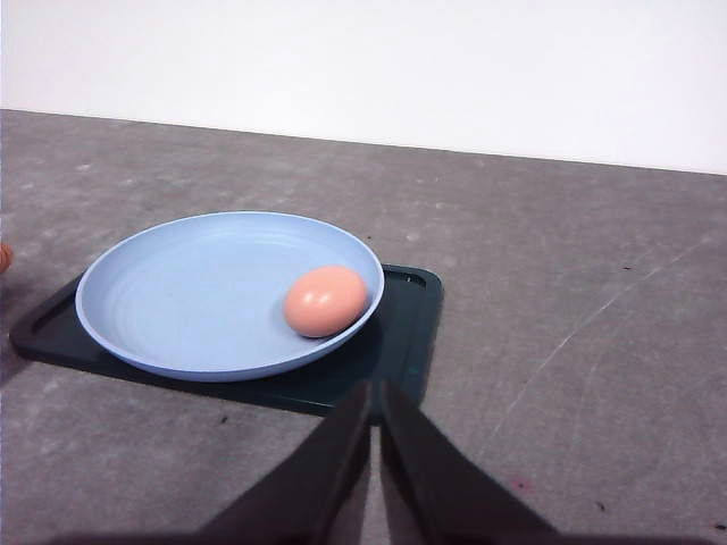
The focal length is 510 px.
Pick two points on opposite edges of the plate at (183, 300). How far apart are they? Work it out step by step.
Actual size ≈ 19.0 cm
Edges: (76, 296), (381, 296)
Size in pixels = 381 − 76 = 305 px
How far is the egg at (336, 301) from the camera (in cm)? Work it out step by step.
Actual size ≈ 5.1 cm
Edges: (284, 301), (365, 301)
Size in pixels = 365 − 284 = 81 px
Depth = focal length × actual size / size in pixels = 510 × 5.1 / 81 = 32.1 cm
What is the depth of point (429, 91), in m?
0.684
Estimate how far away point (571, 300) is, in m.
0.399
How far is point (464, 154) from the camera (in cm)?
70.2
